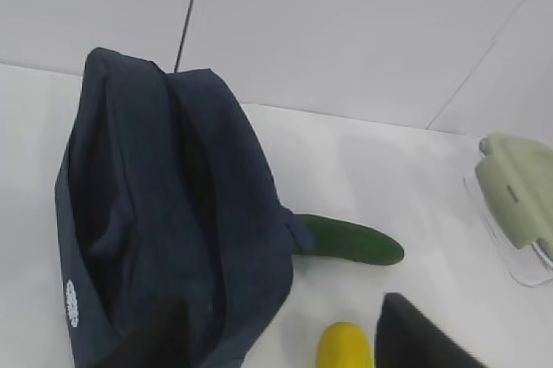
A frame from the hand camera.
offset to the lemon, gripper frame = Right: 2.2 inches / down: 8.3 inches / forward: 9.7 inches.
